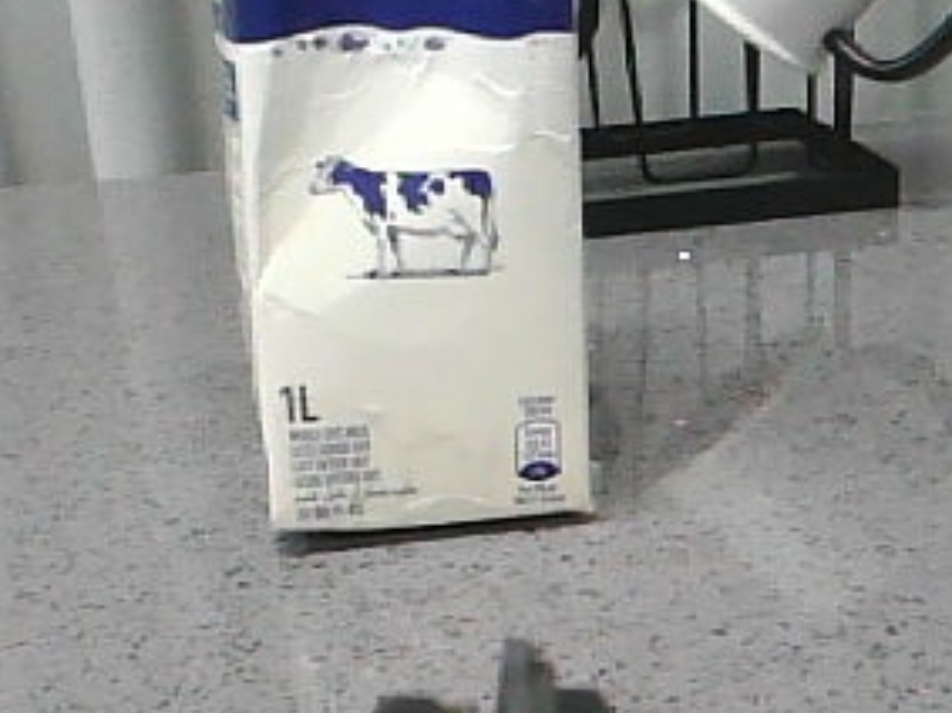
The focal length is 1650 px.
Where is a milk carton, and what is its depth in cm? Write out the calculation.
Pixel: (405, 92)
Edge pixels: (227, 115), (576, 91)
Size in the image = sqrt((576 - 227)^2 + (115 - 91)^2) = 350 px
Physical size: about 7.2 cm
Depth = focal length * physical size / size in the image = 1650 * 7.2 / 350 = 33.9 cm
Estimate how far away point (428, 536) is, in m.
0.38
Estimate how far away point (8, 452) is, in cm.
44.3
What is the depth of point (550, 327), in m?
0.36
